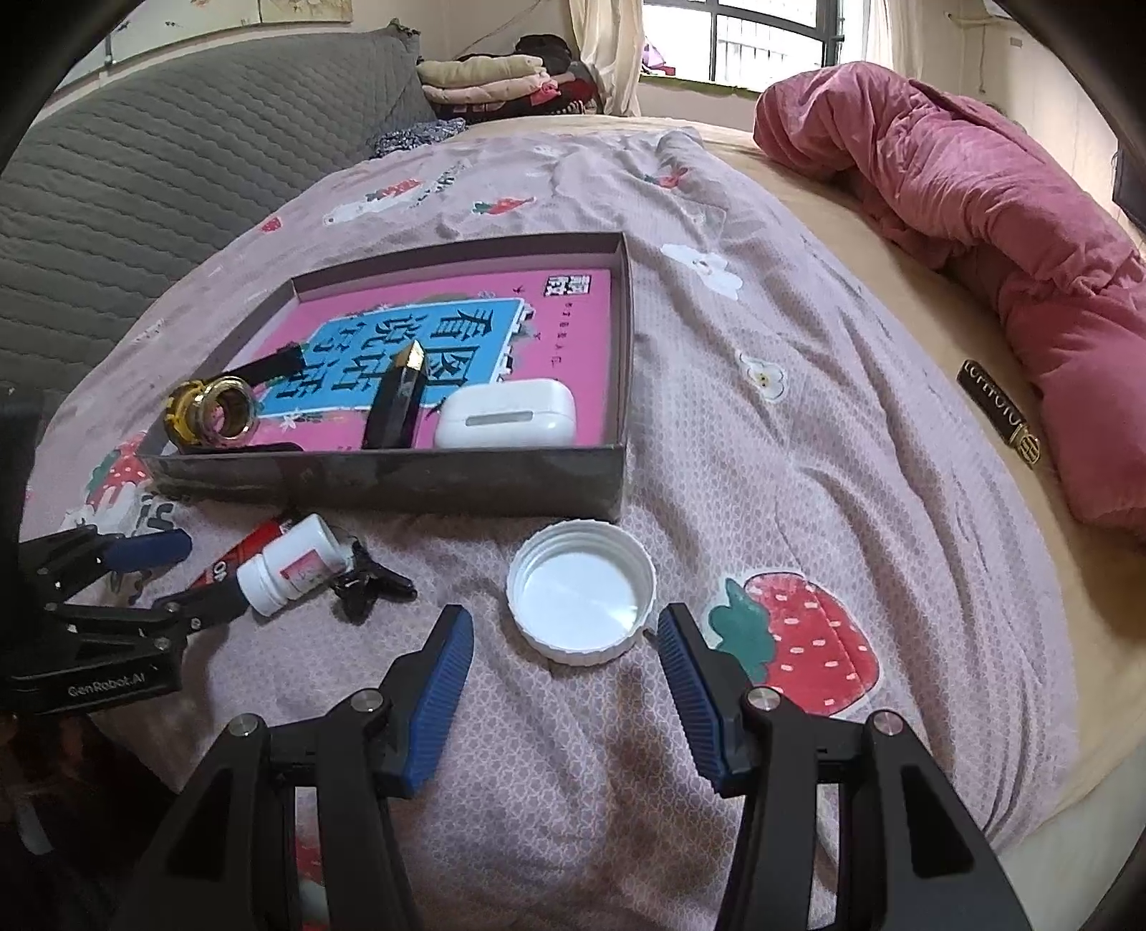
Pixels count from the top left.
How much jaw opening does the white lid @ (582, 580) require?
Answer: Around 50 millimetres.
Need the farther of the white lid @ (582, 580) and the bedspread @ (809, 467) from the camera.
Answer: The bedspread.
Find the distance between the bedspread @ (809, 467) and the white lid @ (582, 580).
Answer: Around 126 millimetres.
